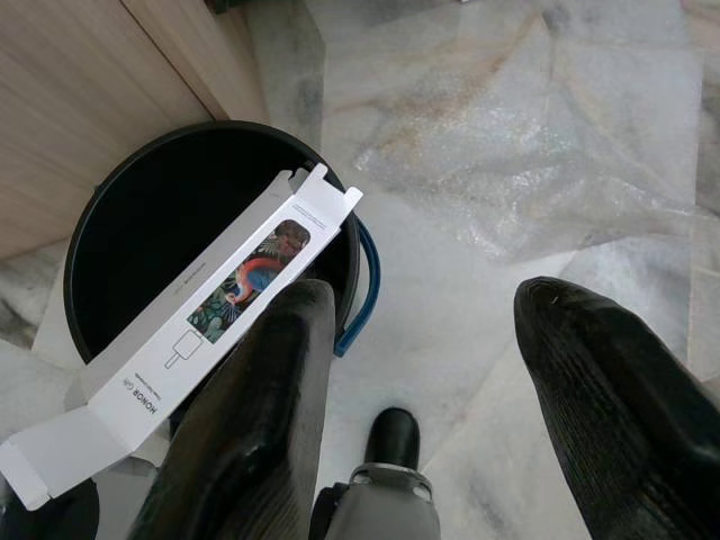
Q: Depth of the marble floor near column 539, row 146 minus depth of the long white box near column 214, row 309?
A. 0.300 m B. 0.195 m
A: A.
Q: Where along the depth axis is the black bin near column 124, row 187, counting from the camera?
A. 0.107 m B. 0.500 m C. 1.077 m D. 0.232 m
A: B.
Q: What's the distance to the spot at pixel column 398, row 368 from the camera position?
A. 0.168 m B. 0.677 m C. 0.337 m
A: B.
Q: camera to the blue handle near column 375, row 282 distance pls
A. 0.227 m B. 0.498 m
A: B.
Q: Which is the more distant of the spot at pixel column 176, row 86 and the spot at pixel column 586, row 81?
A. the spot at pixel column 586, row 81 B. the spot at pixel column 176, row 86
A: A.
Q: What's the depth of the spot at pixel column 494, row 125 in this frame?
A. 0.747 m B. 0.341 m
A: A.
